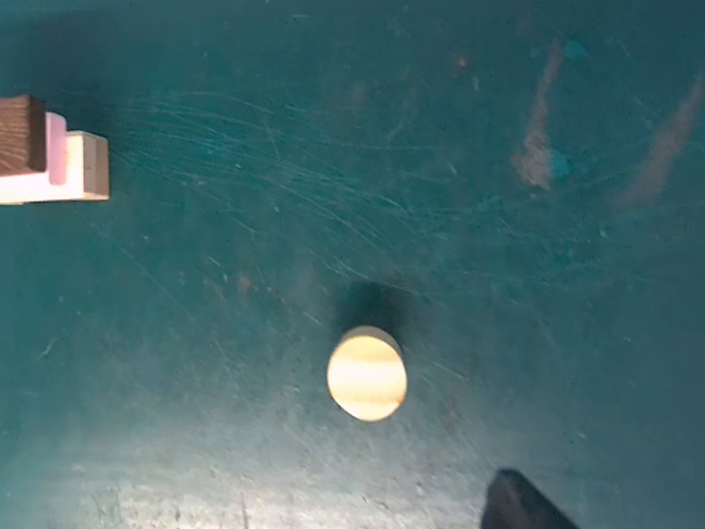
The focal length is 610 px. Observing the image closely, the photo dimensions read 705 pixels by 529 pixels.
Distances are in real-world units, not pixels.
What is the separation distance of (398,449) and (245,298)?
0.294 ft

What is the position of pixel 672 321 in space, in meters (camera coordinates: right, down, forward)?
(0.120, 0.018, 0.288)

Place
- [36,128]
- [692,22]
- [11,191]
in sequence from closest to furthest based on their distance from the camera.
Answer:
[36,128]
[11,191]
[692,22]

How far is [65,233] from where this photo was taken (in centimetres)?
29.1

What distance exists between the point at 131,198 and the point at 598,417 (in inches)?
8.67

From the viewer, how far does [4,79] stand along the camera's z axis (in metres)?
0.29

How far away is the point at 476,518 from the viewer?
29.5 cm

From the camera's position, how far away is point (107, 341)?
0.29m

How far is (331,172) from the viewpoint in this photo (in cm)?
28.7

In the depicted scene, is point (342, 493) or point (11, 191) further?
point (342, 493)

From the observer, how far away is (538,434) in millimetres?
292

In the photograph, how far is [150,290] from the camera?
29.2 cm

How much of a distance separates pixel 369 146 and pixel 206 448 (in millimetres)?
154

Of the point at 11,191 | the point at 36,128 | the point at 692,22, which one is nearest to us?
the point at 36,128

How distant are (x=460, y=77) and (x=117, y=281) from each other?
18.6 cm

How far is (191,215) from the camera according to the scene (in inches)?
11.40

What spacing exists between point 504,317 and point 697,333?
6.8 cm

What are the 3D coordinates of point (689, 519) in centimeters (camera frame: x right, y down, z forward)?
(12.1, 8.8, 29.3)

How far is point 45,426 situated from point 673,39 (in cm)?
32.9

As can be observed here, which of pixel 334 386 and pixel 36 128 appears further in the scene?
pixel 334 386

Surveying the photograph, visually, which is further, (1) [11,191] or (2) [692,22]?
(2) [692,22]

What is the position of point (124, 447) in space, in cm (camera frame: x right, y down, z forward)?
(-11.3, 8.4, 29.7)

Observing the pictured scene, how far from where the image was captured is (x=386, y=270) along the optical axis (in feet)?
0.95
